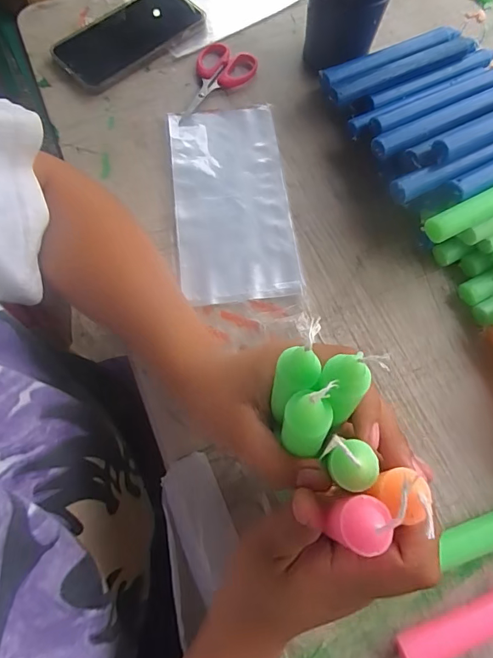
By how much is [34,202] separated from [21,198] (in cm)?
1.0

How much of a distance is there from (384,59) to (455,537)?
39.3 centimetres

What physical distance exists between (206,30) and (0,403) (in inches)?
16.31

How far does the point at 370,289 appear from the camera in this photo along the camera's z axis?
0.360m

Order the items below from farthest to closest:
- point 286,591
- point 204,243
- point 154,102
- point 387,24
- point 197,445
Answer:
point 387,24 > point 154,102 > point 204,243 > point 197,445 > point 286,591

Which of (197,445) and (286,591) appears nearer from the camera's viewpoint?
(286,591)

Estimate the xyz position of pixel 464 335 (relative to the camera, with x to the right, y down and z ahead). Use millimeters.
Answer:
(177, 0, 355)

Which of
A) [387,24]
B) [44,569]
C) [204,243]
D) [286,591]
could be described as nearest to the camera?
[286,591]

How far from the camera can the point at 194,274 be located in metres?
0.354

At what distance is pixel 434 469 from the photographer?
0.327 m

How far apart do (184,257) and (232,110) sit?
167 millimetres

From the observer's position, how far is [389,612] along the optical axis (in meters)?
0.304

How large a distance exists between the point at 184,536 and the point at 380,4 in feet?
1.494

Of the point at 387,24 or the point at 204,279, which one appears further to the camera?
the point at 387,24

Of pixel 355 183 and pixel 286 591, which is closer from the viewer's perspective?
pixel 286 591

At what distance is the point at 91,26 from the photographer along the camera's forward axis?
0.424 metres

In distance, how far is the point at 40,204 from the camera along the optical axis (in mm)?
288

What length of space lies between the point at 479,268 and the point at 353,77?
0.204m

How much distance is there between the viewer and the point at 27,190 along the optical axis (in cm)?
27.8

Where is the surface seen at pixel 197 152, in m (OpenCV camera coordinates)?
(-0.047, -0.171, 0.389)

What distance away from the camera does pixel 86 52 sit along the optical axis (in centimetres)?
41.4

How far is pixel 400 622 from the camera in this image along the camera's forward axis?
0.988ft

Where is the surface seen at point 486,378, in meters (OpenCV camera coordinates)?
(0.186, 0.034, 0.342)
